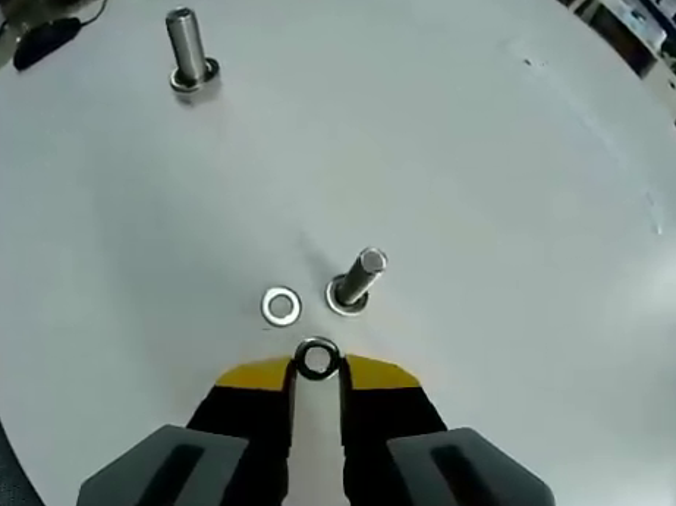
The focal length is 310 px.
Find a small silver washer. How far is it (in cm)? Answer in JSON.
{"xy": [280, 292], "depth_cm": 14.7}
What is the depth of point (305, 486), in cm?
10.8
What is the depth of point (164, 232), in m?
0.158
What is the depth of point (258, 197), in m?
0.169
